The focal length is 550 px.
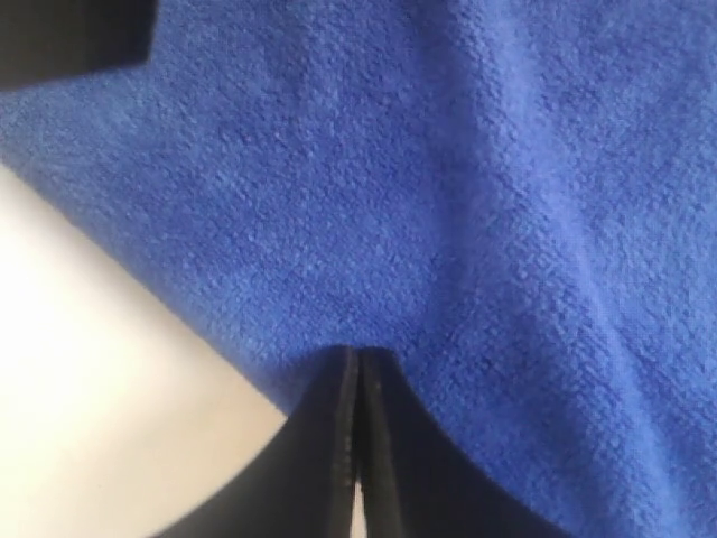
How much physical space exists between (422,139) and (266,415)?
0.233 feet

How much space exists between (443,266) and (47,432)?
10.0 centimetres

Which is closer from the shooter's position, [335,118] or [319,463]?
[319,463]

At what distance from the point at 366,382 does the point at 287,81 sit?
6.2 centimetres

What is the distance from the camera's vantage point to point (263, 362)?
0.12m

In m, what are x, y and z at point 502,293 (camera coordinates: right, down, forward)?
(0.030, 0.010, 0.115)

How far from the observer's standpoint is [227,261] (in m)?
0.12

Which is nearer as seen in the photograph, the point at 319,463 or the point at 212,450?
the point at 319,463

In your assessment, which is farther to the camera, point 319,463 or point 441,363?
point 441,363

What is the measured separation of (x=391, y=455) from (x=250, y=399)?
2.31 inches

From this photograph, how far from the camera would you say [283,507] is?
0.06 metres

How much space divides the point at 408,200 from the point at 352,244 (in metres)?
0.01

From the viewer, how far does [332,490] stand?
0.07 metres

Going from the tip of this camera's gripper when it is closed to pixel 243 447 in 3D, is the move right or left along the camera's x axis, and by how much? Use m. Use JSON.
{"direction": "left", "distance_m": 0.026}

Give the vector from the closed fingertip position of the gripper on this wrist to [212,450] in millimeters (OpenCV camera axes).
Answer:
(-33, 16, 8)

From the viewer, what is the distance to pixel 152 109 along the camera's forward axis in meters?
0.12

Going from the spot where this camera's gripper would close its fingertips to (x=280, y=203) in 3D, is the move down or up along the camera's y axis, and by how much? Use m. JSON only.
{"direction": "up", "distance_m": 0.040}

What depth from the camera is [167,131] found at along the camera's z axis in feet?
0.38

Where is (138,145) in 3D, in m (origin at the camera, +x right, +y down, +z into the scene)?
(-0.046, -0.021, 0.117)

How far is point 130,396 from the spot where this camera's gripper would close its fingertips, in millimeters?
54

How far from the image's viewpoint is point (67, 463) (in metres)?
0.13

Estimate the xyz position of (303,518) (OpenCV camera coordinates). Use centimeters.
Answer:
(-0.6, 3.0, 6.1)

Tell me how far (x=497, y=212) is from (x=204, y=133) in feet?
0.21

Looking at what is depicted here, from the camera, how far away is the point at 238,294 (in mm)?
119

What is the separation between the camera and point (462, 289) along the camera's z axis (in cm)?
11.7
